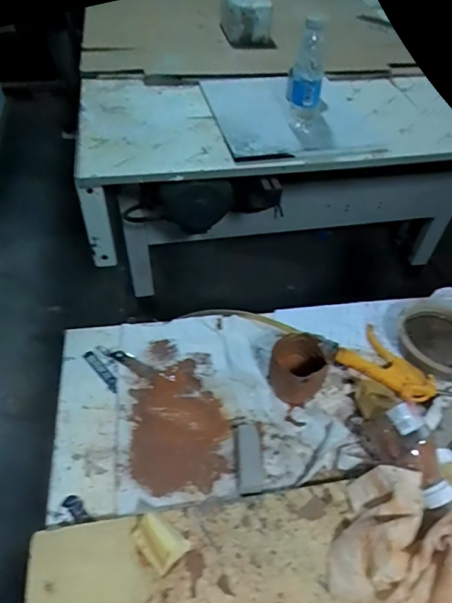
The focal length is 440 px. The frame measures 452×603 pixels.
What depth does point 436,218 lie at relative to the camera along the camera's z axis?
1.692 metres

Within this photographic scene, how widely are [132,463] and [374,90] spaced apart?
111.8 centimetres

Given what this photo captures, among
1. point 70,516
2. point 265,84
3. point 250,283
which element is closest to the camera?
point 70,516

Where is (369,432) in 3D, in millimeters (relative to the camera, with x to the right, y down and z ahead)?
(169, 154, 516)

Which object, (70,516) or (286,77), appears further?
(286,77)

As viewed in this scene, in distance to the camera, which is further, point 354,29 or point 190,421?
point 354,29

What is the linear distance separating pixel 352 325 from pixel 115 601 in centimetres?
45.7

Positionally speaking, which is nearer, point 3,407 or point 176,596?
point 176,596

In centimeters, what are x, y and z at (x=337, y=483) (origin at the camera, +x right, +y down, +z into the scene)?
(12.0, 19.7, 47.2)

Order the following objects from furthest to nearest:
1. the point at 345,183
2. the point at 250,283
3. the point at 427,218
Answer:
the point at 250,283, the point at 427,218, the point at 345,183

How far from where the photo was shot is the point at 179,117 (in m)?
1.014

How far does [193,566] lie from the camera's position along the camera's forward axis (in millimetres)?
413

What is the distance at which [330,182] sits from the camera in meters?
1.408

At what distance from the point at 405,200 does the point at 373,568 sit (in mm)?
1414

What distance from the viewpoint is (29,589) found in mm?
394

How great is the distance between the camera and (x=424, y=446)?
45.0 centimetres

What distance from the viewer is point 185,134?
964 millimetres

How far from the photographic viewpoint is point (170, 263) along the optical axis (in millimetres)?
1838

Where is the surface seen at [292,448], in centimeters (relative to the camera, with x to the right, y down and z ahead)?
(7.8, 17.2, 51.3)

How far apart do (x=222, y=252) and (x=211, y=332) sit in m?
1.270

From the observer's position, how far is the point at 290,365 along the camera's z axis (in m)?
0.554

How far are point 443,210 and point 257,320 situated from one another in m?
1.325

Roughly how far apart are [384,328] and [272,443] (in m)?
0.245
